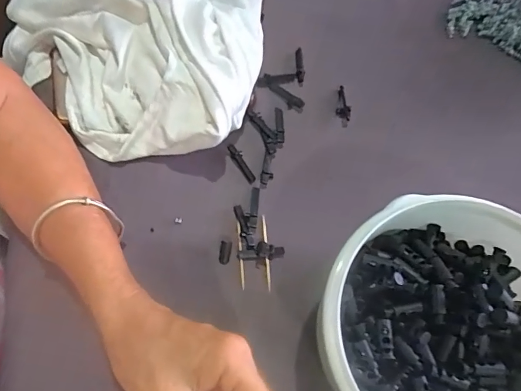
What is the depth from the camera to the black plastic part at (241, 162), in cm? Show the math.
Edges: (228, 144), (253, 183)
Real span across the view ~ 3.8 cm
Apparent span = sqrt((253 - 228)**2 + (183 - 144)**2) = 46 px
Focal length ~ 410 px
Distance from the camera = focal length * real span / apparent span = 410 * 3.8 / 46 = 33.9 cm
